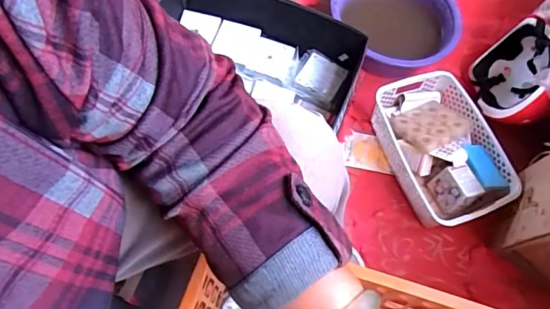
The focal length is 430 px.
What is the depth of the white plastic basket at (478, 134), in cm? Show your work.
Opposite edges: (401, 79), (479, 218)
Actual size ≈ 31.9 cm
Apparent size = sqrt((479 - 401)^2 + (218 - 79)^2) = 159 px
Depth = focal length * actual size / apparent size = 430 * 31.9 / 159 = 86.3 cm
